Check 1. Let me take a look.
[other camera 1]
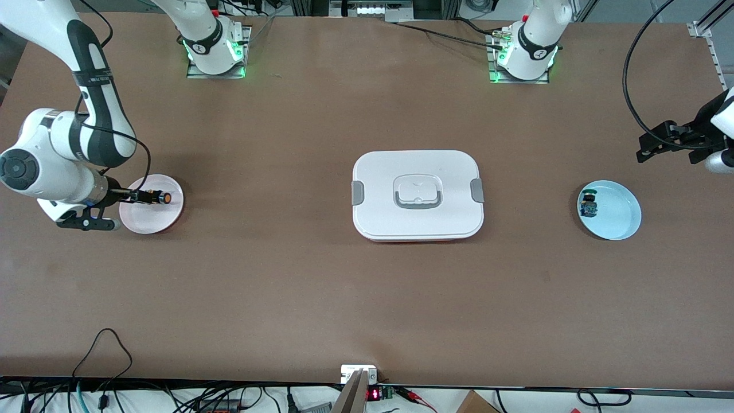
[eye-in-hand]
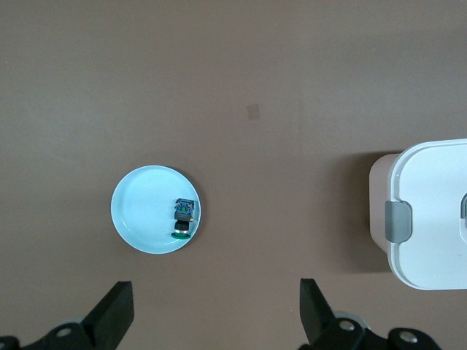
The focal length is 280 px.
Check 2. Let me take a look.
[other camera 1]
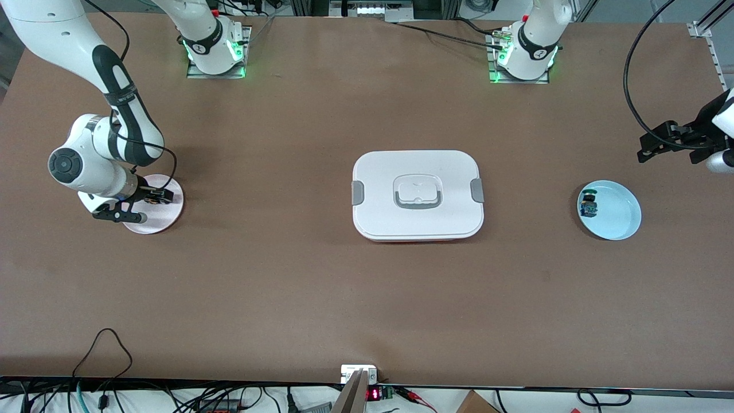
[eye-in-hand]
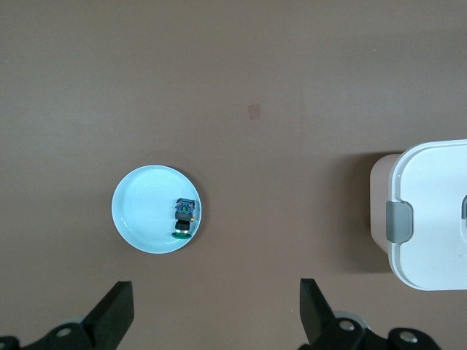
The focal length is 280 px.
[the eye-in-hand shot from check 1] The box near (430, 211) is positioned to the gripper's right.
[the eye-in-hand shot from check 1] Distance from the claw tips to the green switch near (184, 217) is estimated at 41.1 centimetres.
